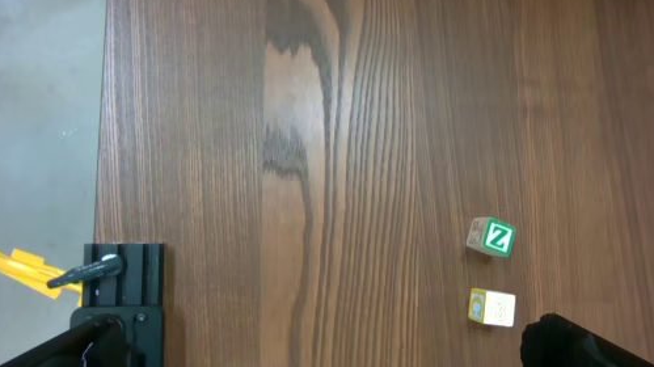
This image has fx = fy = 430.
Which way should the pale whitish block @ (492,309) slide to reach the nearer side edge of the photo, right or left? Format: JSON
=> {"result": "right"}
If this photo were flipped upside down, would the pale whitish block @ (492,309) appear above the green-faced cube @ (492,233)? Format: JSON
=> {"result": "yes"}
